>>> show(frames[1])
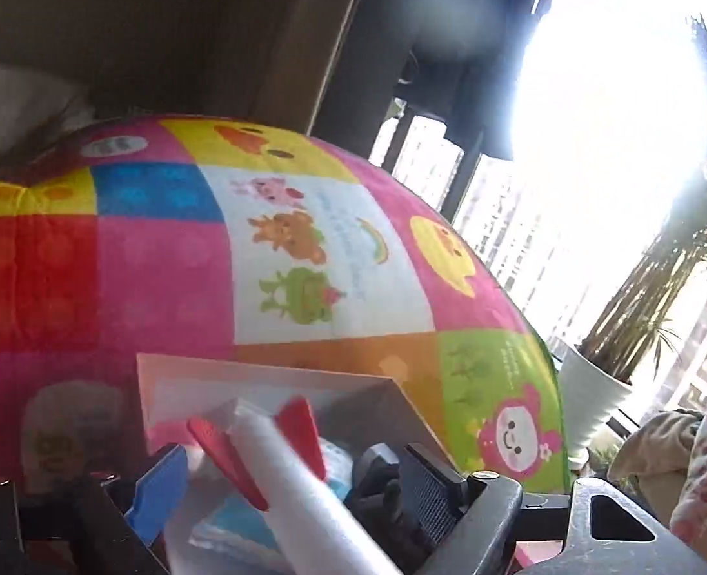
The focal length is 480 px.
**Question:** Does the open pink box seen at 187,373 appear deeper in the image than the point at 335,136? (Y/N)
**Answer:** N

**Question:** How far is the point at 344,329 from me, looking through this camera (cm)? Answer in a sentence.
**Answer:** The point at 344,329 sits about 41 cm away.

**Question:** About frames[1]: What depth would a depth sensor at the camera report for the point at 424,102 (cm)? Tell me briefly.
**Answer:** Depth: 149 cm.

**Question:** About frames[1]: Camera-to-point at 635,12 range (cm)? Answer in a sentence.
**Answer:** Its depth is about 164 cm.

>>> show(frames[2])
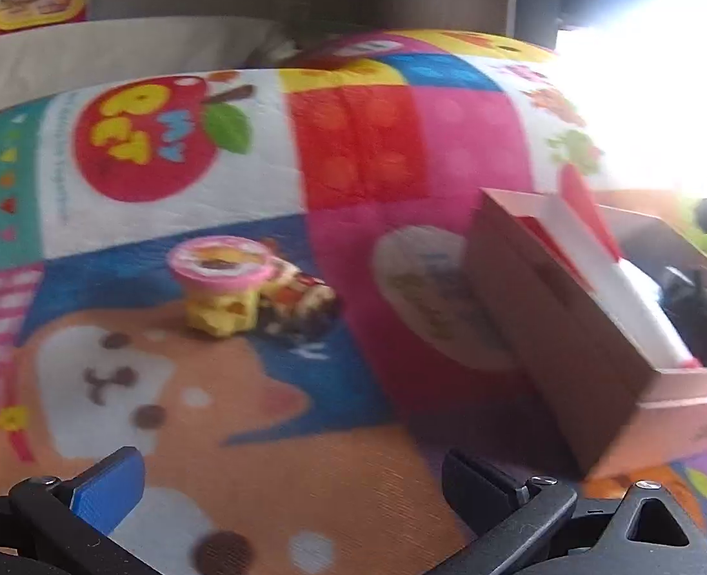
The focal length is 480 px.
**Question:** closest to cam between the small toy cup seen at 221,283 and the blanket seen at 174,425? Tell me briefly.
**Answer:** The blanket, I think.

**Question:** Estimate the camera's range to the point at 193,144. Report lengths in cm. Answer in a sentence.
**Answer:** It's about 33 cm away.

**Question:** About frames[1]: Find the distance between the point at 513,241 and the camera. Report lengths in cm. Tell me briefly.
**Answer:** 240 cm or so.

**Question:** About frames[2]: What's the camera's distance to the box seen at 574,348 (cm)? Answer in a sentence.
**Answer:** I'd say 23 cm.

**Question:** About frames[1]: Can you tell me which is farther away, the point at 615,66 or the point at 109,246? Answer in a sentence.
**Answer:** The point at 615,66 is more distant.

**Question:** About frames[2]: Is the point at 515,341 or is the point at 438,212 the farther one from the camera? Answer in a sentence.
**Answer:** The farther one is the point at 438,212.

